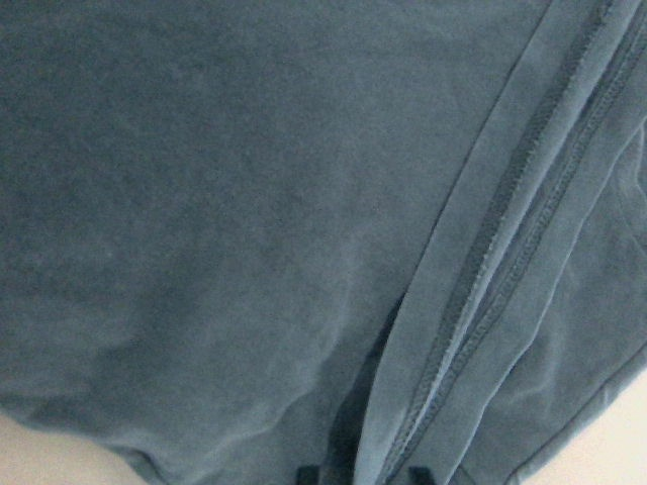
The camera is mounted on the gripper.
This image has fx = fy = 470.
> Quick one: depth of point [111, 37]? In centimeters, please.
Approximately 13.3 cm.
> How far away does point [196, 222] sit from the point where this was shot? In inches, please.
Roughly 5.6 in from the viewpoint.
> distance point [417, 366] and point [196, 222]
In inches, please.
~3.7 in
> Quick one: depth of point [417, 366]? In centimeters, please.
Point [417, 366] sits about 17.0 cm away.
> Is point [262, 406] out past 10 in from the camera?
no
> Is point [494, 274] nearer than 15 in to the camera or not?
yes
